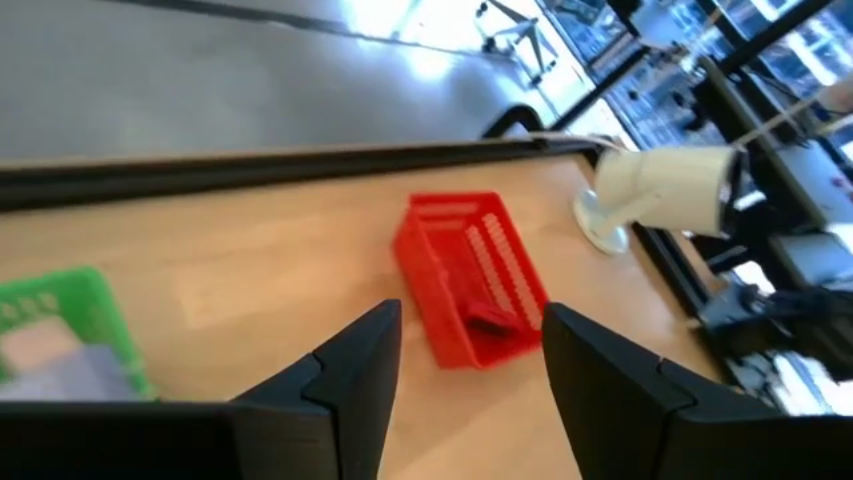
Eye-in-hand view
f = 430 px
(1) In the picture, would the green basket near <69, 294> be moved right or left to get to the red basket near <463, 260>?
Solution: right
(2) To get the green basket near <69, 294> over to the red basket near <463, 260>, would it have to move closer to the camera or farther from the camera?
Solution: farther
